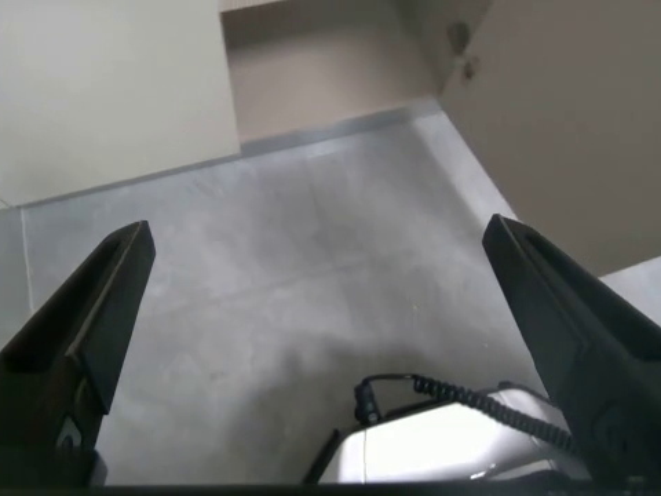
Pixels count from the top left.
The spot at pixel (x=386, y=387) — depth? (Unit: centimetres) That's 80.7 centimetres.
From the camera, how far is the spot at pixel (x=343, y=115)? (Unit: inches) I'd estimate 32.8 inches.
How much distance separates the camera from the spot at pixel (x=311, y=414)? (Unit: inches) That's 30.6 inches.
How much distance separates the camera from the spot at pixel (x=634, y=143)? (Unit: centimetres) Close to 57.3 centimetres.
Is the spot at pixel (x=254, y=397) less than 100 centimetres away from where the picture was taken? Yes
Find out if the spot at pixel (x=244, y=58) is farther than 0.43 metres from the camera Yes
